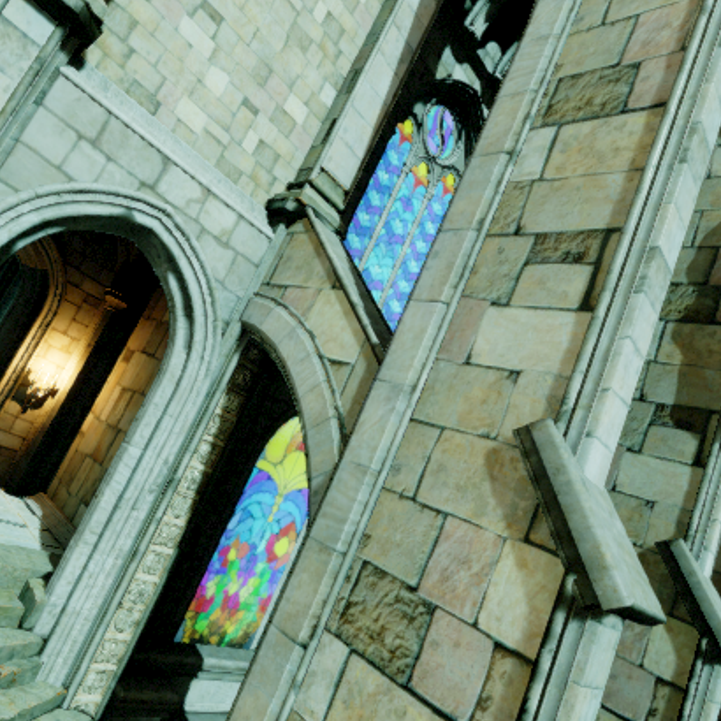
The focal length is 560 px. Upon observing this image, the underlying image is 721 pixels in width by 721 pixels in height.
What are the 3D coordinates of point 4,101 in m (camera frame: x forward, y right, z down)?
(5.70, -3.62, -2.63)

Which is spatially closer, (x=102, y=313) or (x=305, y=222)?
(x=305, y=222)

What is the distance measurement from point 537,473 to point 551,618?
1.00 metres

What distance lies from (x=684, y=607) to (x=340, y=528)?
4.72m

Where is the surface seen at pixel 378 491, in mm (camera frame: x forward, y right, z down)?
(5130, 167, 1196)

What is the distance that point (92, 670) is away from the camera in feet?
23.3

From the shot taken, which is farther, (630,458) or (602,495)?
(630,458)

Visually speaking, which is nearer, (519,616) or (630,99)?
(519,616)

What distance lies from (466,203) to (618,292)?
6.80 ft

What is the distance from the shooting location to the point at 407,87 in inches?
399

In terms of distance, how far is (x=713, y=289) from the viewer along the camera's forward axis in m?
8.34

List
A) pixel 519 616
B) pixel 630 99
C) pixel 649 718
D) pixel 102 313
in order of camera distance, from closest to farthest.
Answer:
pixel 519 616, pixel 630 99, pixel 649 718, pixel 102 313

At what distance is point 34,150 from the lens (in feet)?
20.0

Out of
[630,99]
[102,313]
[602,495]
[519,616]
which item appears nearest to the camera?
[519,616]

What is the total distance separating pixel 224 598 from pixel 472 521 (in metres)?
9.37

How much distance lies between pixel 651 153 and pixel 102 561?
767 cm

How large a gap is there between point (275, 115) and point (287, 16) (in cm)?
146

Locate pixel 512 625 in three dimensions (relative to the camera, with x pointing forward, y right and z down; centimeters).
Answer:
(393, 106, 185)

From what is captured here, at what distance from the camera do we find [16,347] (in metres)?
11.5

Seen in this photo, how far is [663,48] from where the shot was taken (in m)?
5.35

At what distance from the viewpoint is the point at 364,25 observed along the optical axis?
9487mm

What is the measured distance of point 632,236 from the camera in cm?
471

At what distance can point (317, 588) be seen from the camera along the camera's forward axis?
503 cm
